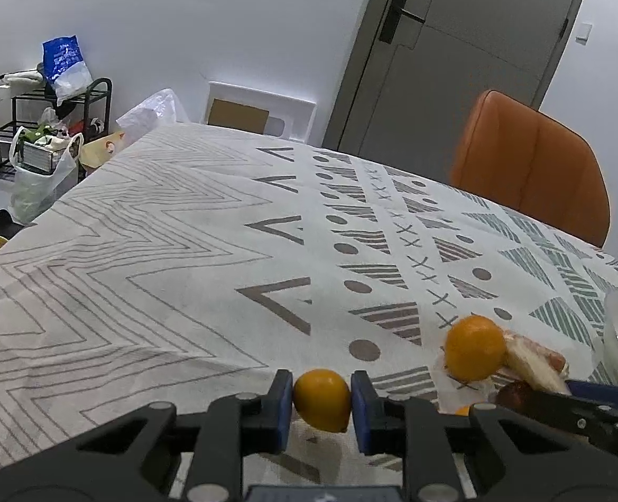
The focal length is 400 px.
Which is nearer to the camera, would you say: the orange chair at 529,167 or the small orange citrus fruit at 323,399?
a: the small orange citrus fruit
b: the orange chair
a
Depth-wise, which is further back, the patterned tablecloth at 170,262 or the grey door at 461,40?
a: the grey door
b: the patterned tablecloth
a
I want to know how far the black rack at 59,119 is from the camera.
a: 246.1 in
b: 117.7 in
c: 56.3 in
c
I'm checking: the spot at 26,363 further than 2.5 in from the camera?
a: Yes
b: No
a
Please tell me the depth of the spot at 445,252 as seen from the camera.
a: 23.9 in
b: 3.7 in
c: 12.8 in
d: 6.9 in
c
